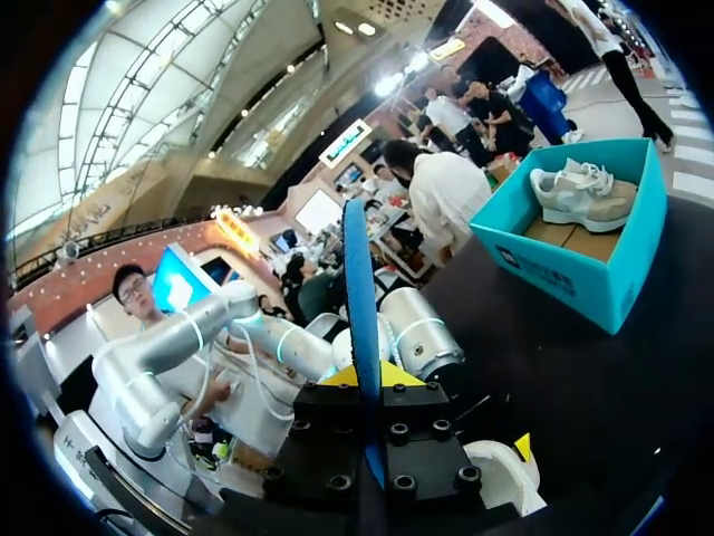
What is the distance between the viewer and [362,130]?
563.6 centimetres

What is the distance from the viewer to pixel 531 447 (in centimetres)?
19.3

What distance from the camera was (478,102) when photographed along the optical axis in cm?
191.8

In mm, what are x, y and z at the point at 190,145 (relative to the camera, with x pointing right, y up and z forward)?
(-4066, 2869, 3438)

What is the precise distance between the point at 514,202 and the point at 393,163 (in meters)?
0.758

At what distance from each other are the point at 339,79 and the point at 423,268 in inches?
234.57

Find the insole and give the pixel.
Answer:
(359, 280)

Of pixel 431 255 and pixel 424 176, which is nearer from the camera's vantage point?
pixel 424 176

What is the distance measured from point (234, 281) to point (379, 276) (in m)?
0.850

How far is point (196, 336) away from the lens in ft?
1.267

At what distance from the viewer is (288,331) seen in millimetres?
502

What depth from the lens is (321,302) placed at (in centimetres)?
171.4

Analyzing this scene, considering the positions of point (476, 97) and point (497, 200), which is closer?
point (497, 200)

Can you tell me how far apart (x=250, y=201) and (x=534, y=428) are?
318.59 inches

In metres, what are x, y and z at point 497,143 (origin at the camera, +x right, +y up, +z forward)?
(1.420, 1.500, 2.112)

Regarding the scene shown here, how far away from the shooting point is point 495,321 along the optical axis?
0.423m

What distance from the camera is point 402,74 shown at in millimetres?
4297

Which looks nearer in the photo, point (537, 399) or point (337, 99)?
point (537, 399)
